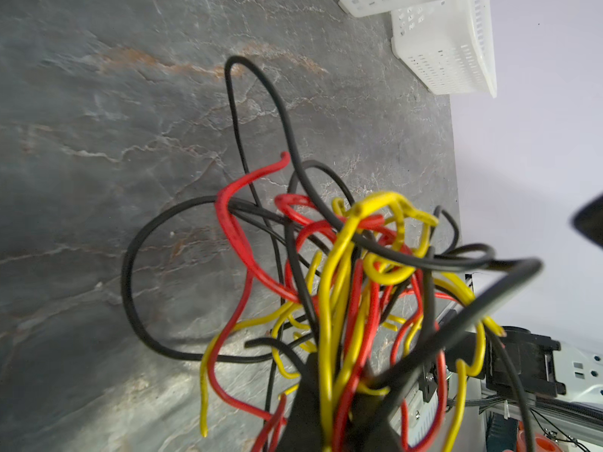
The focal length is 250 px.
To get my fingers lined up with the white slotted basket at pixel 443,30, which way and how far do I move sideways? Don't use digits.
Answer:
Right one hundred thirty-eight millimetres.
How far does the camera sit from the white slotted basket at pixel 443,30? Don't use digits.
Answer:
Three hundred three millimetres.
